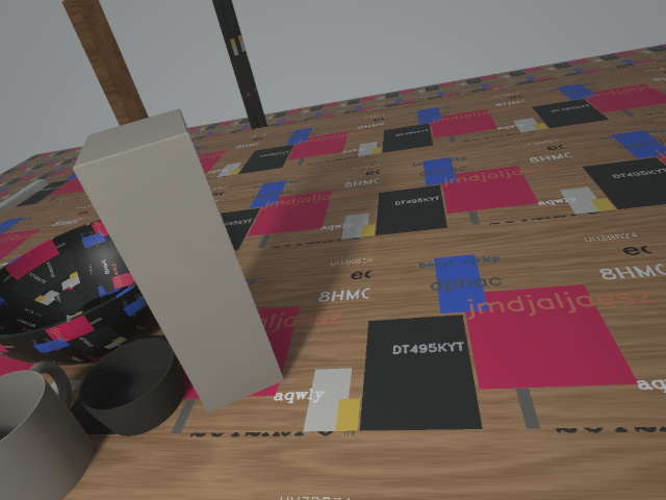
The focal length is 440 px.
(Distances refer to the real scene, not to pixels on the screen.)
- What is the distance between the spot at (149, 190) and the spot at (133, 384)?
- roughly 8.6 in
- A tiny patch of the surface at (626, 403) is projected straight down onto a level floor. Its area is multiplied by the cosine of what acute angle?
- roughly 0 deg
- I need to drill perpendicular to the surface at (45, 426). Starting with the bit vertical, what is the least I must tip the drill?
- roughly 90 deg
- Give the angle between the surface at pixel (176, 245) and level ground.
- roughly 90 deg
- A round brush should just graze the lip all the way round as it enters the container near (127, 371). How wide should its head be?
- roughly 2.9 in
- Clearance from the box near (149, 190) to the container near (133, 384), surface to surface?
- roughly 0.4 in
